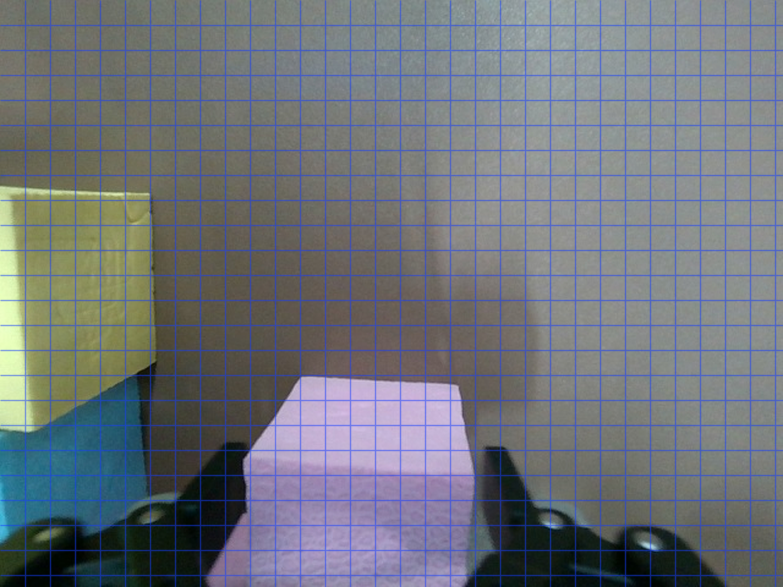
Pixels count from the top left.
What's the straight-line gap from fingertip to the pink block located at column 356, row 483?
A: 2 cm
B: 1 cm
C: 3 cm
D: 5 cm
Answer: D
